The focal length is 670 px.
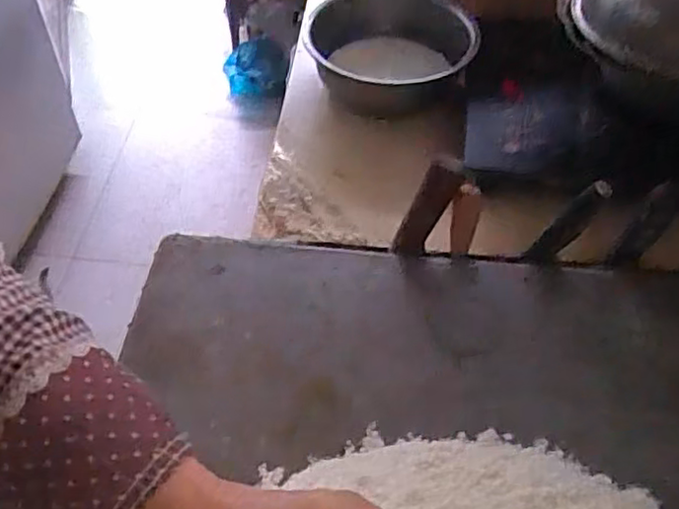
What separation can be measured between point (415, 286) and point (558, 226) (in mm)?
147

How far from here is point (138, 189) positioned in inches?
77.55

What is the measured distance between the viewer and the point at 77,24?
2.498m

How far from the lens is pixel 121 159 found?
6.686 ft

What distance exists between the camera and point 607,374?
1.942 feet

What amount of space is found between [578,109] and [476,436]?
34.2cm

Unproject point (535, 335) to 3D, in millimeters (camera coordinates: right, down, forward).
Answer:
(174, 72, 615)

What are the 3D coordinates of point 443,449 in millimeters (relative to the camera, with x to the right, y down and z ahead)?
(80, 150, 532)

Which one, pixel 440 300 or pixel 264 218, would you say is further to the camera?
pixel 264 218

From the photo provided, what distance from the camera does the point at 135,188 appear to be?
1.966 m

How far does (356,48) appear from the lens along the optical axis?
889 millimetres

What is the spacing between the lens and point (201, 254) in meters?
0.653

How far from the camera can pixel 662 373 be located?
0.595m

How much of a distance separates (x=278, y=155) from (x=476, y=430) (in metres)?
0.382

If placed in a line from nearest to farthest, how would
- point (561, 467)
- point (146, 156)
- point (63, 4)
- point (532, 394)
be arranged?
point (561, 467) → point (532, 394) → point (146, 156) → point (63, 4)

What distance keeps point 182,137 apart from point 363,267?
1.621 m

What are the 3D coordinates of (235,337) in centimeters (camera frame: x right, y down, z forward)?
(-9.4, 7.5, 60.4)

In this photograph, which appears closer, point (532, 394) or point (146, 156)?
point (532, 394)

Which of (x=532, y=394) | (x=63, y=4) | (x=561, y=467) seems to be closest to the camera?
(x=561, y=467)

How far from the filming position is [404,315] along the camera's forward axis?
24.49 inches

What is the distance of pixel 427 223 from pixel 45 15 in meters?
2.091

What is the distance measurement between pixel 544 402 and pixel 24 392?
41.1 centimetres

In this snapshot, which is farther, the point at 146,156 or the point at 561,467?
the point at 146,156
